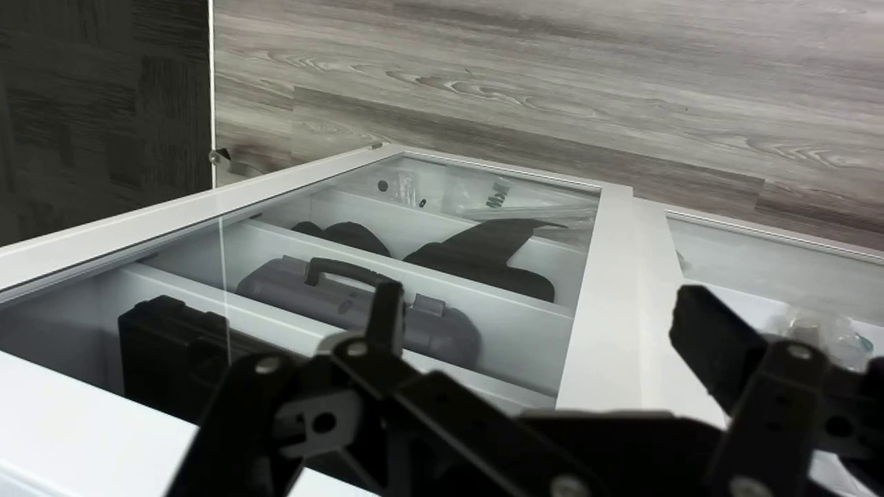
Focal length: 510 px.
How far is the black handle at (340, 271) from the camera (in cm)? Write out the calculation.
Actual size ≈ 10.0 cm
Endpoints: (307, 271), (377, 272)
Apparent size = √((377 − 307)² + (272 − 271)²) = 70 px
Distance from the camera = focal length × actual size / apparent size = 510 × 10.0 / 70 = 72.9 cm
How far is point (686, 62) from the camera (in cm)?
115.7
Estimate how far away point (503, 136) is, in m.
1.347
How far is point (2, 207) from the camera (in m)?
2.081
